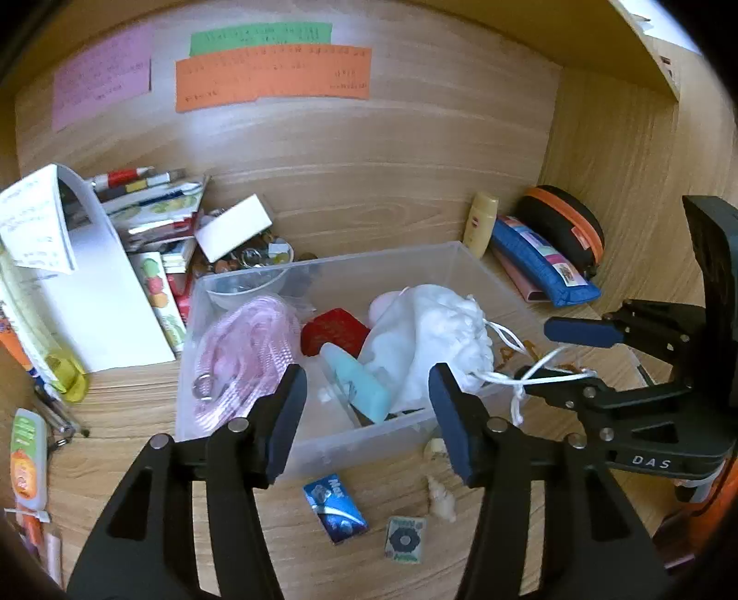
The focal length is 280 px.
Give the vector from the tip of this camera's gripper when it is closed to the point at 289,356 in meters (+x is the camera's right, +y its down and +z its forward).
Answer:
(-0.041, -0.005, 0.011)

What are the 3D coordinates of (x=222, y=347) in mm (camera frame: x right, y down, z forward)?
(-98, 32, 169)

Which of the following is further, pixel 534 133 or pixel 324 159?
pixel 534 133

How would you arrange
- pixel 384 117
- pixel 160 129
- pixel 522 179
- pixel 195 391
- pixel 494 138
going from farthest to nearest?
pixel 522 179, pixel 494 138, pixel 384 117, pixel 160 129, pixel 195 391

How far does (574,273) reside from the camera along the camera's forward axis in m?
0.309

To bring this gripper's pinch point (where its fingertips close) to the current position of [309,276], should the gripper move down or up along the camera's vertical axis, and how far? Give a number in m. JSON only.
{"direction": "up", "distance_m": 0.055}

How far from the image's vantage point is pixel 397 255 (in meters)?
0.265

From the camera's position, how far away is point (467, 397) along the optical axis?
3.48 inches

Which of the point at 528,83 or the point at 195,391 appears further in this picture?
the point at 528,83

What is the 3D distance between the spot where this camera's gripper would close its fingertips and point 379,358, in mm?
36

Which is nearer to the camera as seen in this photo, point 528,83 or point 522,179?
point 528,83

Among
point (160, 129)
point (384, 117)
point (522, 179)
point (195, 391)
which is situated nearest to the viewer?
point (195, 391)

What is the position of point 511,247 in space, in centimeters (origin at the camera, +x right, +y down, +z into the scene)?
(19.6, -7.1, 35.3)

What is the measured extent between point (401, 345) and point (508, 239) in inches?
11.24

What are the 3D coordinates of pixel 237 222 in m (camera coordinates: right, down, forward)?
(-0.120, -0.070, 0.233)

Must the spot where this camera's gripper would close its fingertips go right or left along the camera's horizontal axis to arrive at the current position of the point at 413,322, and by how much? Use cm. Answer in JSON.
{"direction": "right", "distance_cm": 2.4}

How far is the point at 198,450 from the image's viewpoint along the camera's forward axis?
66 mm

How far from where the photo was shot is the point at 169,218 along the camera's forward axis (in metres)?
0.171

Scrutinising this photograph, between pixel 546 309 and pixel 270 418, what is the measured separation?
1.238ft

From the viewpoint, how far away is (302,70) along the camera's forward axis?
215mm

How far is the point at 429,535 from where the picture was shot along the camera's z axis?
0.140 meters

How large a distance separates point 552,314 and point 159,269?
1.476 ft

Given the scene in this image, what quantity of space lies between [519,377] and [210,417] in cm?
16.3

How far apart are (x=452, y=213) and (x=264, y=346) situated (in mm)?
346

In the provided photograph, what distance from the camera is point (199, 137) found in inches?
8.76

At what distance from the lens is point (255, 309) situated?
0.643ft

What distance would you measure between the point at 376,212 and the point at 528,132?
0.284 metres
